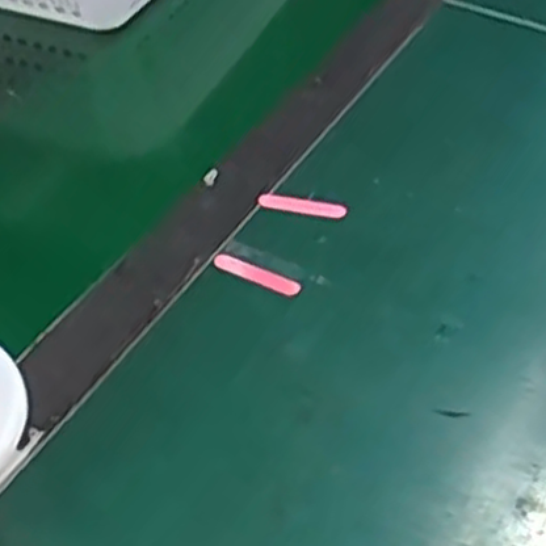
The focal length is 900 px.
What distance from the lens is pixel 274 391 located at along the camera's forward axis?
0.440m

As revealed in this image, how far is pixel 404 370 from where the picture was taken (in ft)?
1.467

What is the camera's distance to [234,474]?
403 mm

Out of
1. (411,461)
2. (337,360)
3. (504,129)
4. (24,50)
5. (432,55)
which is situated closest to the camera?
(411,461)

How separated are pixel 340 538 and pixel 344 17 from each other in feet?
2.496

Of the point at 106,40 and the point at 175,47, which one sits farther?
the point at 175,47

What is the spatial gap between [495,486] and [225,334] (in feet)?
0.524

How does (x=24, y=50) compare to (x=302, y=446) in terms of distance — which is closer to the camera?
(x=302, y=446)

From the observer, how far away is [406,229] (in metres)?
0.527

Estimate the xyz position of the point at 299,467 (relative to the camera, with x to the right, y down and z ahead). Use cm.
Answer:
(1.2, 9.0, 40.6)

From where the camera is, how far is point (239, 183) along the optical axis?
557mm

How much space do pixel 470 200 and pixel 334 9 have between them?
545 mm

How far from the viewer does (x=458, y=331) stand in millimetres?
464

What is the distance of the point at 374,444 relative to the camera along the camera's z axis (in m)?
0.415

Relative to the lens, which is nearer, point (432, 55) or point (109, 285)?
point (109, 285)

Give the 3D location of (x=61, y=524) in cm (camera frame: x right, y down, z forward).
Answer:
(-8.9, 10.6, 37.9)

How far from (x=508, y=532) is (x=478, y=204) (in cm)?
22.2

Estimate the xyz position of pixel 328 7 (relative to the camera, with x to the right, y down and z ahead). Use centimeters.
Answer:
(6.3, -29.0, 102.0)

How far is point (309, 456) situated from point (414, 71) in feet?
1.111

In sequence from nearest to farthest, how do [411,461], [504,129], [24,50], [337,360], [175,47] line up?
1. [411,461]
2. [337,360]
3. [504,129]
4. [24,50]
5. [175,47]

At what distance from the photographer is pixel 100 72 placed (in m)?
0.725

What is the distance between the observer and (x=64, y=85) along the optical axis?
73.8 centimetres

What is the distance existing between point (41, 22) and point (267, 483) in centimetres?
45.2
